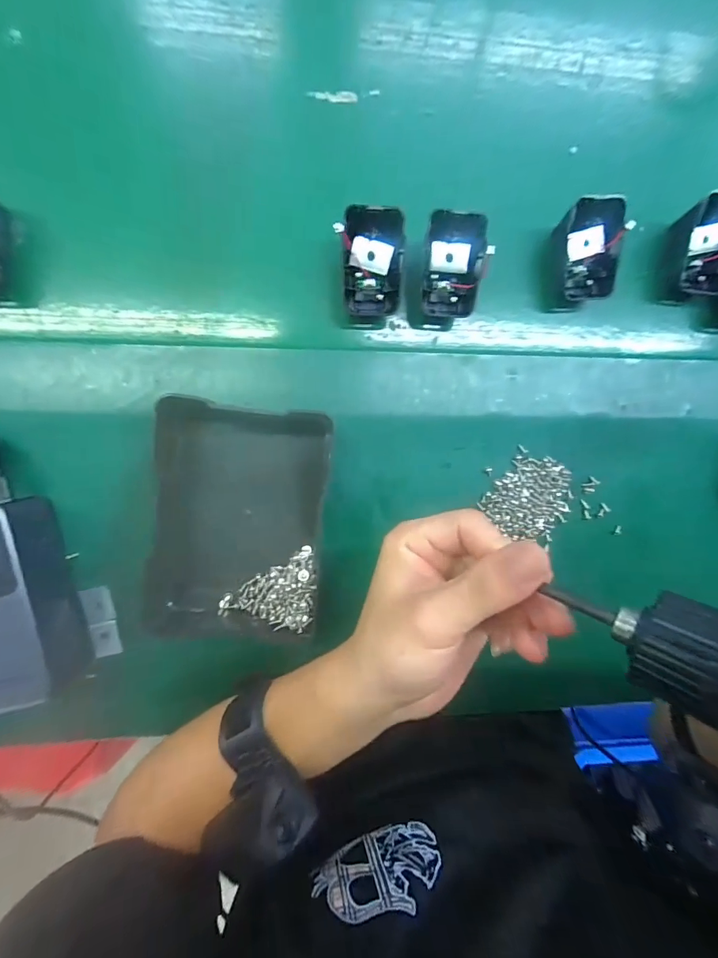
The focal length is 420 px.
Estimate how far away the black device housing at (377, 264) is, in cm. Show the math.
Opposite edges: (373, 206), (373, 324)
True size ≈ 8.6 cm
Size in the image = 324 - 206 = 118 px
Depth = focal length · true size / size in the image = 420 · 8.6 / 118 = 30.6 cm
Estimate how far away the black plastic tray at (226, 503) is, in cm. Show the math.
Opposite edges: (193, 396), (193, 637)
True size ≈ 17.6 cm
Size in the image = 637 - 396 = 241 px
Depth = focal length · true size / size in the image = 420 · 17.6 / 241 = 30.7 cm
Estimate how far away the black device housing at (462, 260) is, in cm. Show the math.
Opposite edges: (460, 212), (450, 323)
True size ≈ 8.4 cm
Size in the image = √((460 - 450)² + (323 - 212)²) = 111 px
Depth = focal length · true size / size in the image = 420 · 8.4 / 111 = 31.8 cm
